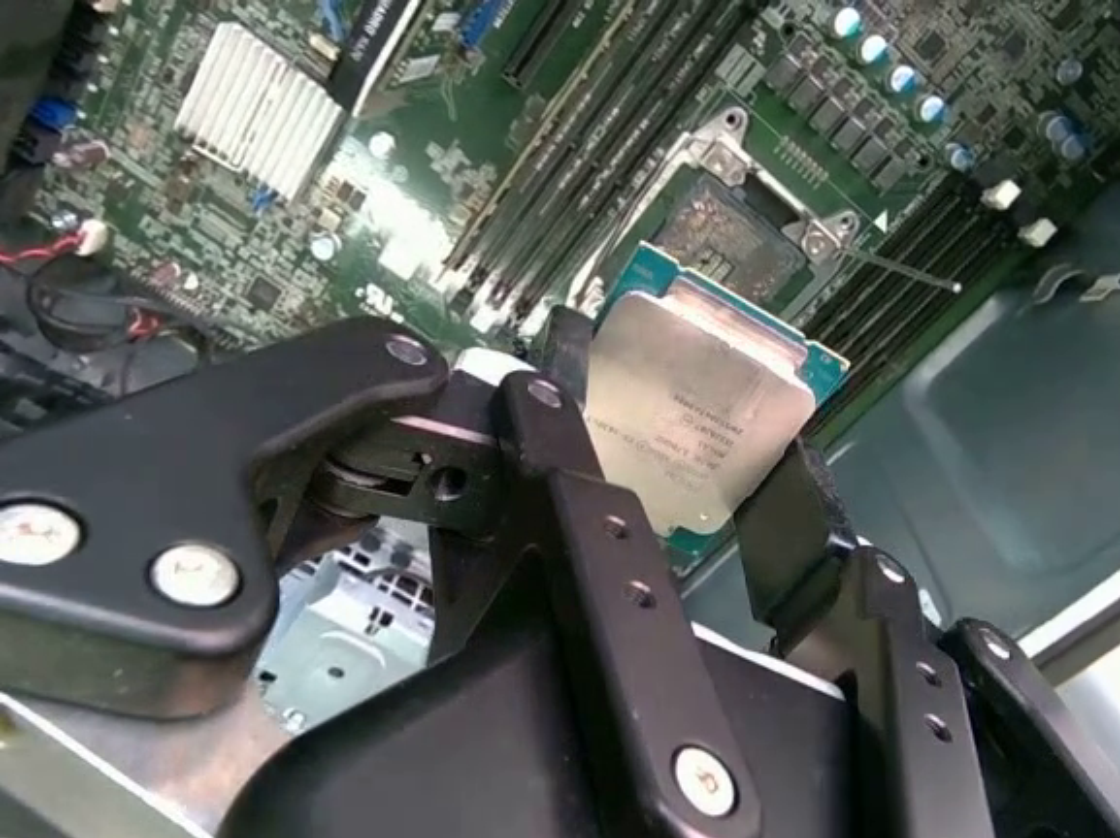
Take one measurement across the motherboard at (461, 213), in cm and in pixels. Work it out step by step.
Actual span ≈ 38.6 cm
Endpoints: (37, 213), (1076, 213)
Apparent span = 1076 - 37 = 1039 px
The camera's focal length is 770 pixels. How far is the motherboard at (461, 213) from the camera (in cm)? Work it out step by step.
Depth = focal length * actual span / apparent span = 770 * 38.6 / 1039 = 28.6 cm
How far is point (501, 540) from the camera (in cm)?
9.7
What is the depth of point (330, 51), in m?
0.26
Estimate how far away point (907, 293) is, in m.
0.29
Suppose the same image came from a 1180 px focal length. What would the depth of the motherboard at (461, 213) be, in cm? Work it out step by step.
Depth = focal length * actual span / apparent span = 1180 * 38.6 / 1039 = 43.8 cm
